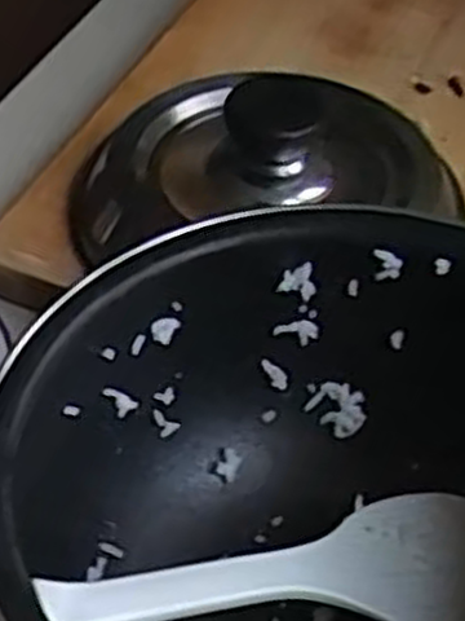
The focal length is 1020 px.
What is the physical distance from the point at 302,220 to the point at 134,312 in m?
0.072

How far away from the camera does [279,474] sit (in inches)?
17.60

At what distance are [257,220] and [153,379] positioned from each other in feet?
0.263

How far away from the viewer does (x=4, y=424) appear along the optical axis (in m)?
0.322

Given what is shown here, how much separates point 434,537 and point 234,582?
0.103m

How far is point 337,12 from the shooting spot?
0.730 meters

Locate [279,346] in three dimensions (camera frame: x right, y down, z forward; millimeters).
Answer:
(20, 16, 439)

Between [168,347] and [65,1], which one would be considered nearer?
[168,347]

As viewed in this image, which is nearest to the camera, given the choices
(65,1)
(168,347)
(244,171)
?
(168,347)

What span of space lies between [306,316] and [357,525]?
3.51 inches

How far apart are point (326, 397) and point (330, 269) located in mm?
67

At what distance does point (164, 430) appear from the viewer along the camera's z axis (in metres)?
0.432

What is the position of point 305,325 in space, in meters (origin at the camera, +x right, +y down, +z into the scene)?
(0.030, 0.007, 0.435)

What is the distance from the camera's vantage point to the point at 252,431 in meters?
0.447

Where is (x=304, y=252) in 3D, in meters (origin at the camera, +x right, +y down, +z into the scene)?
(0.027, -0.021, 0.400)

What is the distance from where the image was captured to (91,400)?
1.305ft

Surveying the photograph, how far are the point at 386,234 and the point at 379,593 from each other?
13.3 centimetres

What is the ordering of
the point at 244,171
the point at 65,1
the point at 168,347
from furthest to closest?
the point at 65,1
the point at 244,171
the point at 168,347

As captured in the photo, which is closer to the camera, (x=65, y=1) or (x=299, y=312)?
(x=299, y=312)

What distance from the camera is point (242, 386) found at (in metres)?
0.446

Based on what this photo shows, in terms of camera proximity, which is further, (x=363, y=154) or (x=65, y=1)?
(x=65, y=1)

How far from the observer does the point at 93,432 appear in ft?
1.326

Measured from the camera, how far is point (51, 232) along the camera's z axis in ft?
1.746
